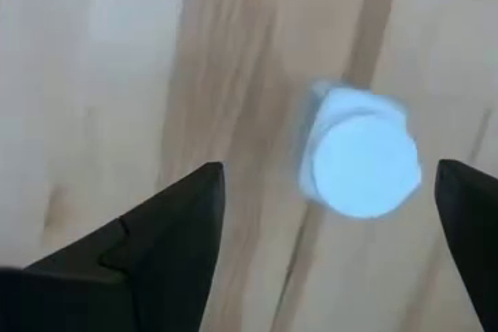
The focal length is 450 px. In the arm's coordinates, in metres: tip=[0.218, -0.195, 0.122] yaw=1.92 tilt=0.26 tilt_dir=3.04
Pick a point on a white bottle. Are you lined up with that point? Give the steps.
White bottle: pixel (362, 158)
Going straight down, the gripper lands at: (280, 111)
Gap right in the picture: about 0.020 m
Gap up in the picture: about -0.005 m
Picture right, in the arm's axes = (cos(yaw), sin(yaw)) = (cos(1.92), sin(1.92)) = (-0.342, 0.940)
Picture up, in the arm's axes = (-sin(yaw), cos(yaw)) = (-0.940, -0.342)
Move = gap right * picture right + gap up * picture up = 0.020 * (-0.342, 0.940) + (-0.005) * (-0.940, -0.342) = (-0.002, 0.021) m
New position = tip + move = (0.218, -0.195) + (-0.002, 0.021) = (0.216, -0.174) m
Distance to move = sqrt((-0.002)^2 + 0.021^2) = 0.021 m
Lined up (within 0.02 m)? 0.021 >= 0.02, so no
